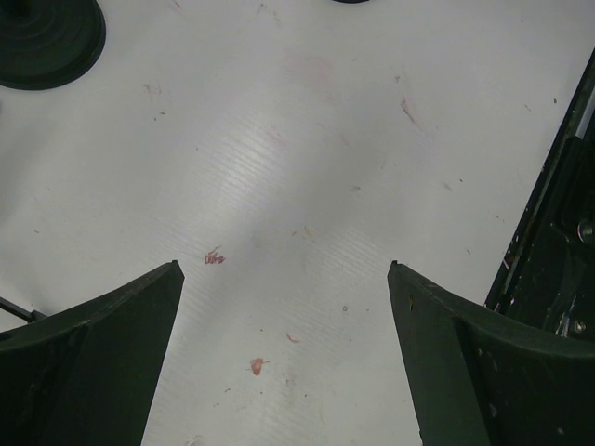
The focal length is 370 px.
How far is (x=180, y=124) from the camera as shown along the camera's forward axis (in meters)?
0.305

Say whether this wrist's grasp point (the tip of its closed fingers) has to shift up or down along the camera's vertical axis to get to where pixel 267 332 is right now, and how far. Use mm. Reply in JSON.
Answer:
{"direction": "down", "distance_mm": 66}

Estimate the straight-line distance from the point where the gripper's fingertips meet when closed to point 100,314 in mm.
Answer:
73

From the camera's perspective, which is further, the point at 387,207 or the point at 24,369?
the point at 387,207

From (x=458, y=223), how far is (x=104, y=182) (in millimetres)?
315

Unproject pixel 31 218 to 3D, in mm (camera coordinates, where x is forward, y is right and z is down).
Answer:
(268, -200, -6)

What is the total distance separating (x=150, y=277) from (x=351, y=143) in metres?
0.254

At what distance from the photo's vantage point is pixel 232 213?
0.993 feet

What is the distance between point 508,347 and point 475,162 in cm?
34.1

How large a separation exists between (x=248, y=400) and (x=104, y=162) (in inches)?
8.62

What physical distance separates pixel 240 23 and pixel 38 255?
25.9 centimetres

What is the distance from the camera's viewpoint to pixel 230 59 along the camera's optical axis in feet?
1.064

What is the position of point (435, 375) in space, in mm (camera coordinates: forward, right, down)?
(99, 37, 41)

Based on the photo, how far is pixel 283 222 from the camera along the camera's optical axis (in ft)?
1.020

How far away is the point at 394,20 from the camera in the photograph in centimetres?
37.1

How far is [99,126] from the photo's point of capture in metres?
0.290

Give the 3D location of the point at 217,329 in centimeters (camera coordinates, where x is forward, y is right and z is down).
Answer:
(28.5, -6.5, 8.0)

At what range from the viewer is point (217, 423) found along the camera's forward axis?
0.274m

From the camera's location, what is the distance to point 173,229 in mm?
290

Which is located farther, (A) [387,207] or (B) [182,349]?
(A) [387,207]

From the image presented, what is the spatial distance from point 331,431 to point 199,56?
13.27 inches

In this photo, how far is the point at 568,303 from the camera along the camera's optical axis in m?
0.361

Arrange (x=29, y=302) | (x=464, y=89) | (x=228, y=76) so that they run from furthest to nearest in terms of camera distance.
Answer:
(x=464, y=89) → (x=228, y=76) → (x=29, y=302)

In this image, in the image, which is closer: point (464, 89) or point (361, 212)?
point (361, 212)

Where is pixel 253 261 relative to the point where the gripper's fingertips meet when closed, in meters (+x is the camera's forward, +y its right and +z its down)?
(0.151, -0.032, 0.009)

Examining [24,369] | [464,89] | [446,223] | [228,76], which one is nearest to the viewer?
[24,369]

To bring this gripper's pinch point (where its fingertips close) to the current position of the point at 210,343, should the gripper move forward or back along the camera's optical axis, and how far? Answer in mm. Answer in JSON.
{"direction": "forward", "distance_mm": 133}
